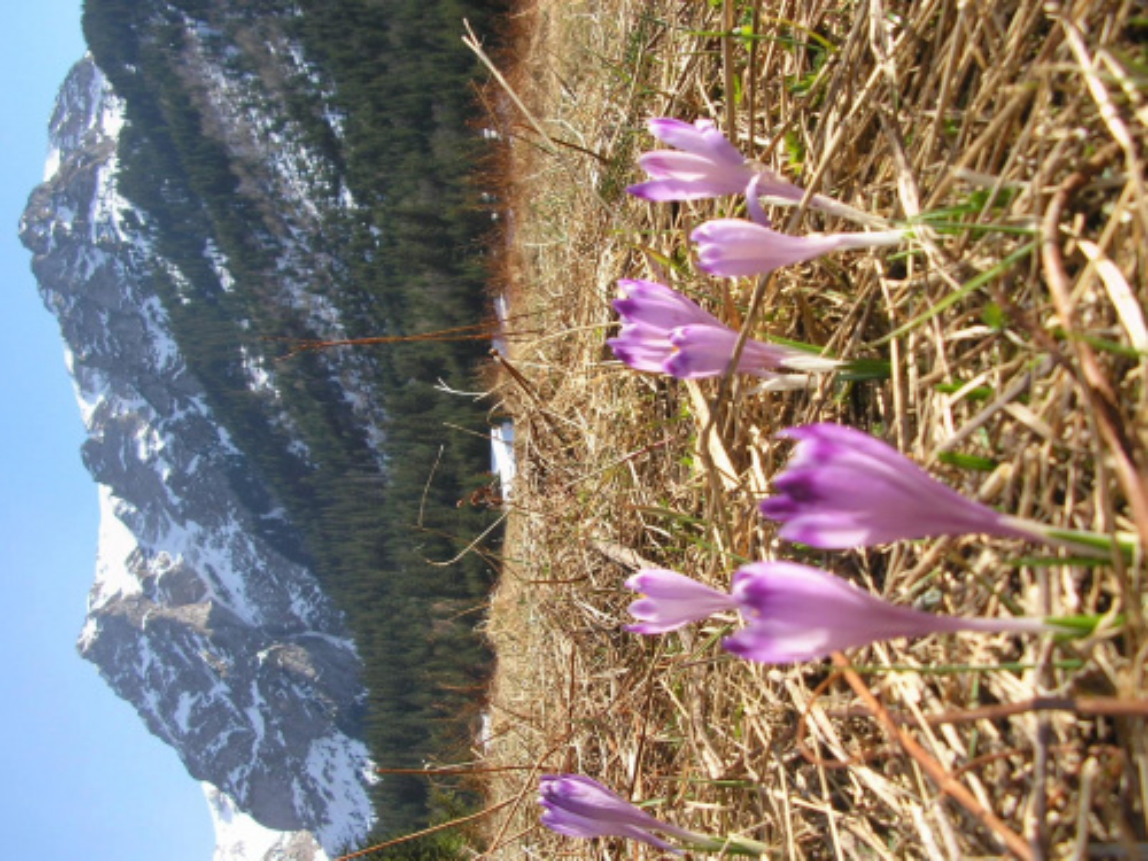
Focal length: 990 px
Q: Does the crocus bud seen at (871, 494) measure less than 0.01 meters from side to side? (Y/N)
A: N
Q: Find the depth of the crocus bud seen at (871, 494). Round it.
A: 0.26 meters
